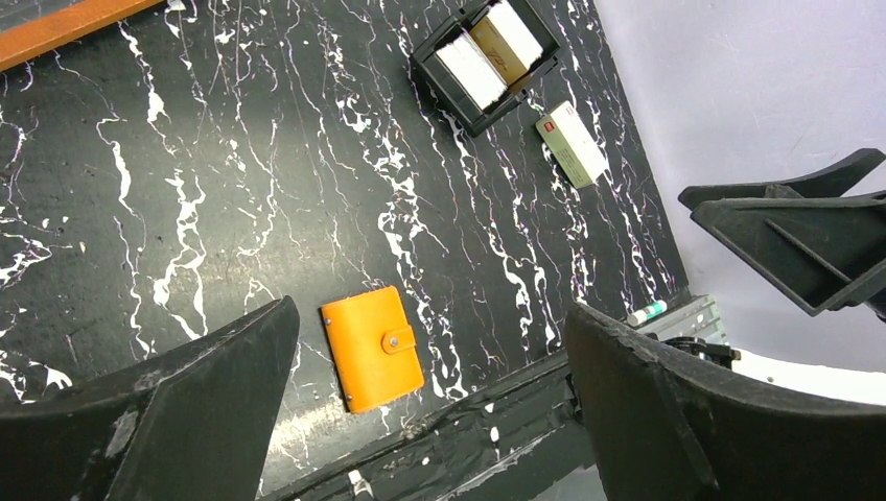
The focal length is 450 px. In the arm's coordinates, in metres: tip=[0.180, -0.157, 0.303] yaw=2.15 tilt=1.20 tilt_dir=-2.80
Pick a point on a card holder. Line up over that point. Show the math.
Card holder: pixel (370, 334)
Going straight down, the gripper lands at: (252, 348)
Offset right in the image ~ 0.101 m
Offset up in the image ~ 0.015 m
Image right, in the arm's axes = (cos(yaw), sin(yaw)) = (cos(2.15), sin(2.15)) = (-0.547, 0.837)
Image up, in the arm's axes = (-sin(yaw), cos(yaw)) = (-0.837, -0.547)
Move = offset right * image right + offset up * image up = 0.101 * (-0.547, 0.837) + 0.015 * (-0.837, -0.547) = (-0.068, 0.076) m
Target = tip + move = (0.180, -0.157) + (-0.068, 0.076) = (0.112, -0.081) m
Distance to move = sqrt((-0.068)**2 + 0.076**2) = 0.102 m
Lined up to begin with (within 0.02 m)? 0.102 >= 0.02, so no
